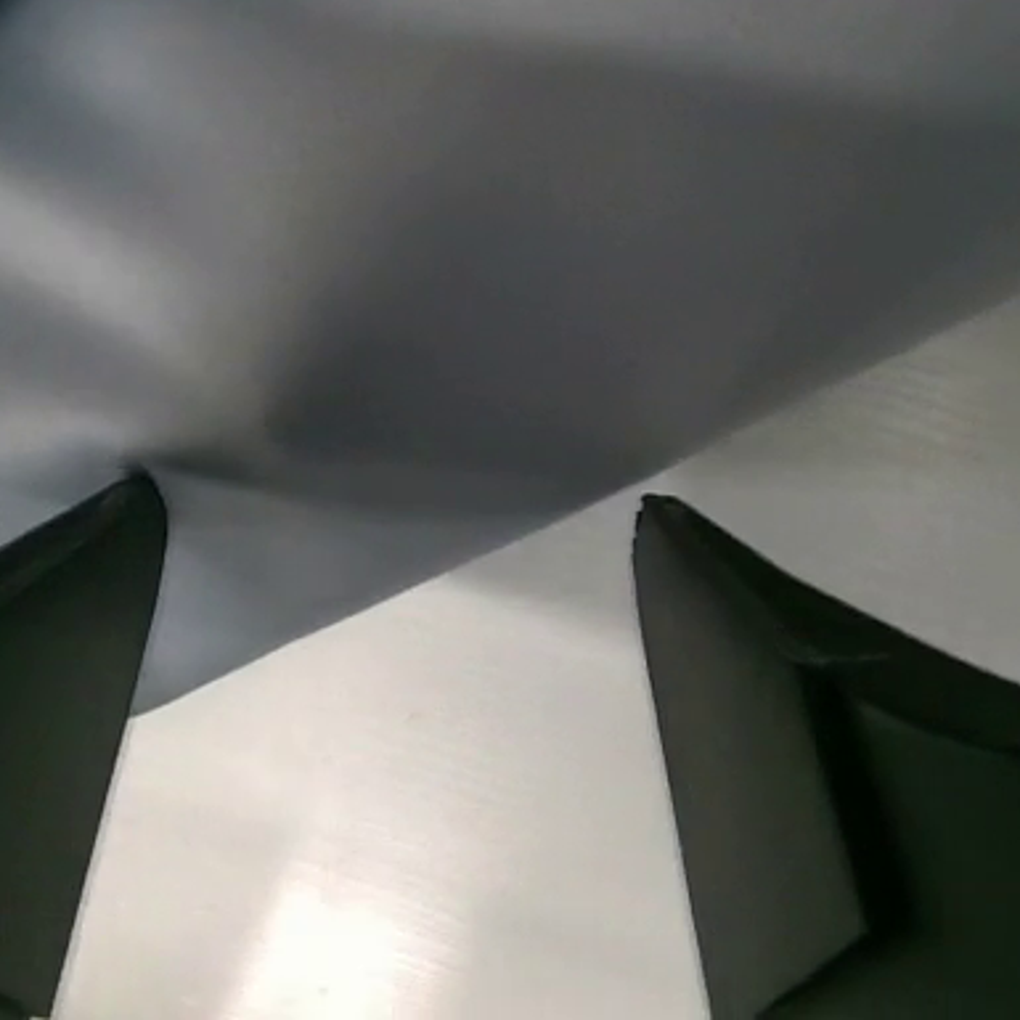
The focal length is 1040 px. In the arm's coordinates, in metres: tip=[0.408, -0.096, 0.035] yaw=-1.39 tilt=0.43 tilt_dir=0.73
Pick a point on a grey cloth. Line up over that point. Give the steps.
Grey cloth: at (454, 125)
Going straight down, the gripper lands at: (417, 460)
Gap right in the image: about 0.004 m
Gap up in the image: about 0.052 m
Image right, in the arm's axes = (cos(yaw), sin(yaw)) = (cos(-1.39), sin(-1.39)) = (0.180, -0.984)
Image up, in the arm's axes = (-sin(yaw), cos(yaw)) = (0.984, 0.180)
Move = gap right * image right + gap up * image up = 0.004 * (0.180, -0.984) + 0.052 * (0.984, 0.180) = (0.052, 0.005) m
New position = tip + move = (0.408, -0.096) + (0.052, 0.005) = (0.460, -0.091) m
Length of the move = sqrt(0.052^2 + 0.005^2) = 0.052 m
Lined up already (within 0.02 m)? 0.052 >= 0.02, so no
